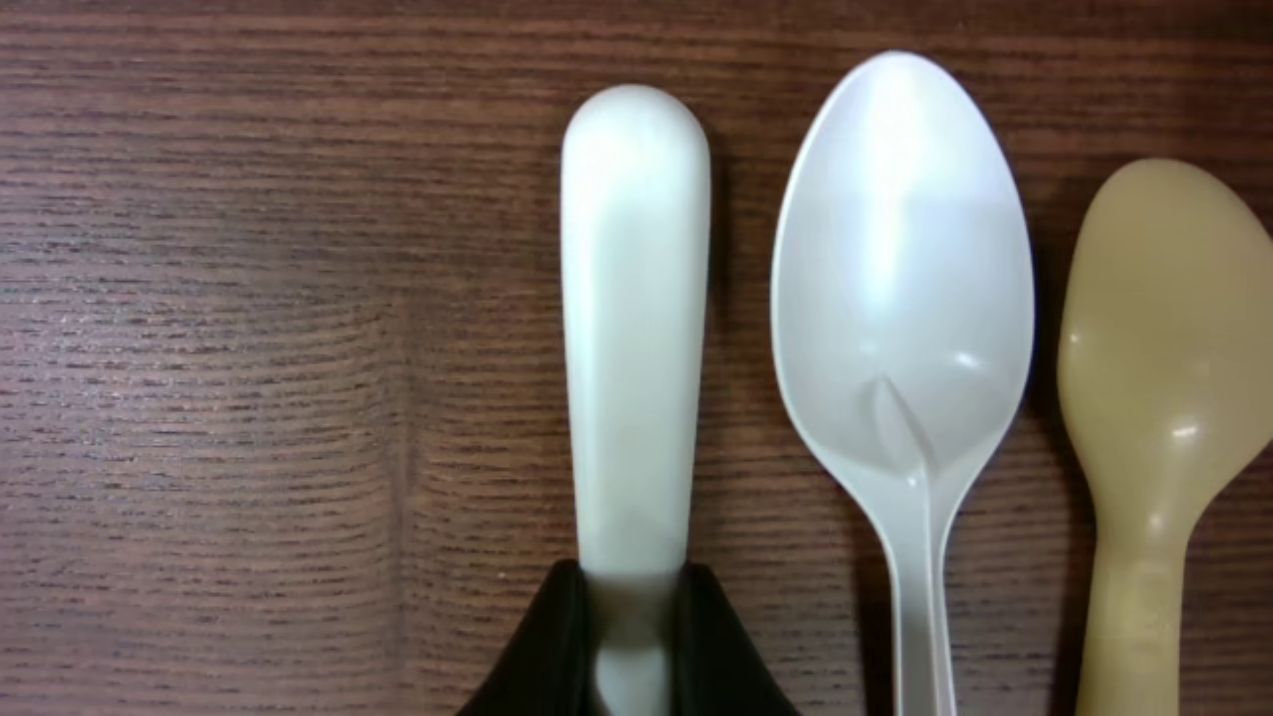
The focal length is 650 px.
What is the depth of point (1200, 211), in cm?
9.4
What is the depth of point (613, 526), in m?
0.086
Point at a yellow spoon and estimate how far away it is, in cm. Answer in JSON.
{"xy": [1164, 366], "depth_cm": 9.1}
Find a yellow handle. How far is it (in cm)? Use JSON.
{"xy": [1128, 683], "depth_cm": 9.6}
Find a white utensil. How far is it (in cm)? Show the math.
Location: (904, 281)
Edges: (780, 383), (1023, 383)
Span in pixels = 1023 - 780 = 243 px
Real span ≈ 3.5 cm
Distance from the camera = focal length × real span / span in pixels = 650 × 3.5 / 243 = 9.4 cm
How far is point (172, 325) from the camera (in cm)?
9.7
